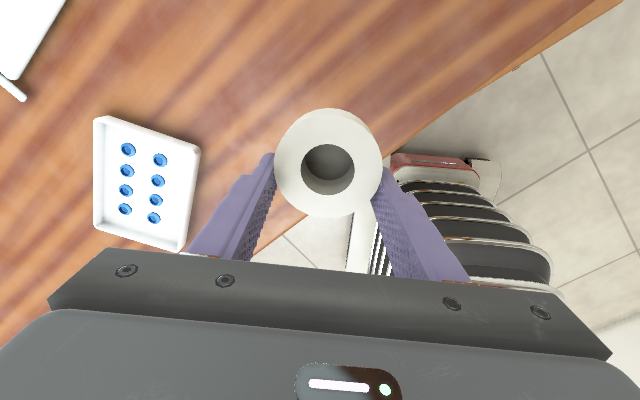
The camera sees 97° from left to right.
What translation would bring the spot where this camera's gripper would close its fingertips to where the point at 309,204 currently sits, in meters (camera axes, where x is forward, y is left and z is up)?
(-0.020, 0.011, -0.021)

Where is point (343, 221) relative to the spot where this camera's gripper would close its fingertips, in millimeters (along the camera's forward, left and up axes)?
(1079, -103, -116)

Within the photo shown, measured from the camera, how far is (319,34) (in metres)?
0.30

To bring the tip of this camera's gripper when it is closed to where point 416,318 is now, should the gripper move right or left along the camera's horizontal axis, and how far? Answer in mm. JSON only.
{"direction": "right", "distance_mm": 19}

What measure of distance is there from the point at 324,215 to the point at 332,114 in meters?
0.07

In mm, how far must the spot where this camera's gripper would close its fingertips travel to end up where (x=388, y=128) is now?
165

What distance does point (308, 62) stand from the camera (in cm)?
31.0

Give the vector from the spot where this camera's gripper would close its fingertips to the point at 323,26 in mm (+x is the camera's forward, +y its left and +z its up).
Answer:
(88, 0, 162)

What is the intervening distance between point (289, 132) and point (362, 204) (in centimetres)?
6.5

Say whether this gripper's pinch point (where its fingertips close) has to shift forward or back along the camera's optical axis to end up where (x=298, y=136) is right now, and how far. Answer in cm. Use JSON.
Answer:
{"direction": "back", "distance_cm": 3.9}

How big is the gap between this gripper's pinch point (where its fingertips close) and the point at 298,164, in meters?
0.04

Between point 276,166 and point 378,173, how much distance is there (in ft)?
0.21

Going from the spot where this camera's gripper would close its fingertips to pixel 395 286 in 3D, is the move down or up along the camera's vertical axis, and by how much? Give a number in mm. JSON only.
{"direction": "down", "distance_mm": 42}

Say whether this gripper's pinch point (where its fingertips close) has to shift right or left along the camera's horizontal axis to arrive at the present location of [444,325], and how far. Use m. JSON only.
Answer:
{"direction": "right", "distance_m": 0.026}

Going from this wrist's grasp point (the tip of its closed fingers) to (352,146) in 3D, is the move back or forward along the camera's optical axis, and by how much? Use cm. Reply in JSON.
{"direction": "back", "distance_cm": 3.8}

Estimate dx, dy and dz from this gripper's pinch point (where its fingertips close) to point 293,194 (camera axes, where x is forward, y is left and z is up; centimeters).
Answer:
(-2.2, 2.1, -1.5)

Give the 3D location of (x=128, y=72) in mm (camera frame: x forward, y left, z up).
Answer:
(323, 218, 145)

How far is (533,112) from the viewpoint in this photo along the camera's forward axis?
105.1 centimetres

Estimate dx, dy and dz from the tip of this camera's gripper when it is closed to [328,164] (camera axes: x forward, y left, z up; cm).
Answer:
(-0.5, -0.2, 0.7)

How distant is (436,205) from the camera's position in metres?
0.77
